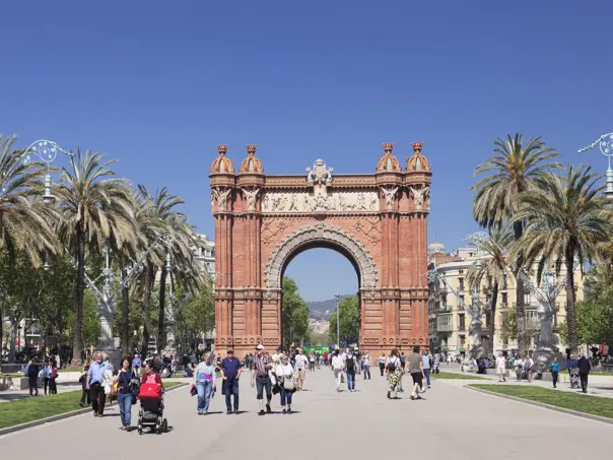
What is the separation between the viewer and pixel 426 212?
66125mm

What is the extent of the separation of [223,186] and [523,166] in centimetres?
2384

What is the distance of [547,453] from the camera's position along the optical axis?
1466cm

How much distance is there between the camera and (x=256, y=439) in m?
17.0

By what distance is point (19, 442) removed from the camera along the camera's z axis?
55.1 feet

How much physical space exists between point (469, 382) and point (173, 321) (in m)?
25.9

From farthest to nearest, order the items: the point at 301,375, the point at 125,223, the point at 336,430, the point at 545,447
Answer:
1. the point at 125,223
2. the point at 301,375
3. the point at 336,430
4. the point at 545,447

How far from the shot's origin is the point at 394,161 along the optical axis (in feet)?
218

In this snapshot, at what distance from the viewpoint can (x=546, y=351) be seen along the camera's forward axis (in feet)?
148

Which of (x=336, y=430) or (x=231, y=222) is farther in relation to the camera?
(x=231, y=222)

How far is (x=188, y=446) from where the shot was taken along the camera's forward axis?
16.0m

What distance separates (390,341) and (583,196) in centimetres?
2638

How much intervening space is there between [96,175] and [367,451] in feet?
111

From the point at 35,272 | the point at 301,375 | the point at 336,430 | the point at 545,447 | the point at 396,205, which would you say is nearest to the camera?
the point at 545,447

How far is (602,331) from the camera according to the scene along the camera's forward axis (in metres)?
73.4

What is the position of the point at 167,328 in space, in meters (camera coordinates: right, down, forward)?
(-9.85, 7.00, 64.38)

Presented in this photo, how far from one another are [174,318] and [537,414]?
4320 cm

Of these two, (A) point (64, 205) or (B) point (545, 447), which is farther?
(A) point (64, 205)

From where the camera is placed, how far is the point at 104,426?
20109 mm

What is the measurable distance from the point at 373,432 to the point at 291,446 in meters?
3.06

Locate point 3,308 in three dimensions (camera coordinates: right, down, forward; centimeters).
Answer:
(-2148, 554, 6419)

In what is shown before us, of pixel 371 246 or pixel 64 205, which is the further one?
pixel 371 246

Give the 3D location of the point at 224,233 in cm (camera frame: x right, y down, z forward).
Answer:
(-600, 22, 6644)
